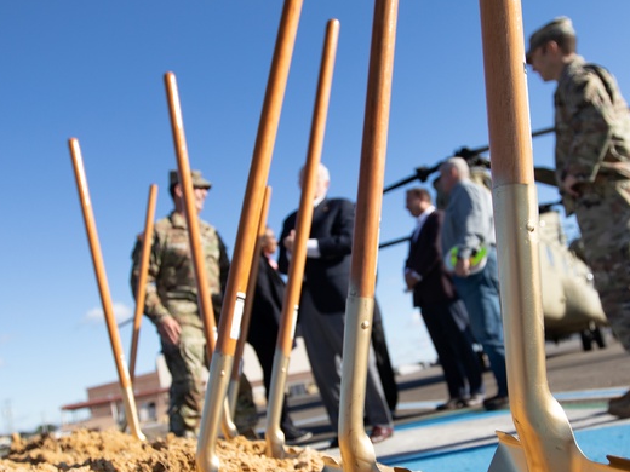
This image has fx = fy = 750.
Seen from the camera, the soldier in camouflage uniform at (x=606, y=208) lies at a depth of 3.34 meters.
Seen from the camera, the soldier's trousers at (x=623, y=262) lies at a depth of 3.29 meters.
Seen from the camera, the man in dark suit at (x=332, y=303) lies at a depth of 4.02 meters.
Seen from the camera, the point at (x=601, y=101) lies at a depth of 3.34 meters.
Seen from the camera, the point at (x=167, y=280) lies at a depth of 4.66 meters.
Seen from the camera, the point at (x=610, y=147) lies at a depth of 3.30 meters.
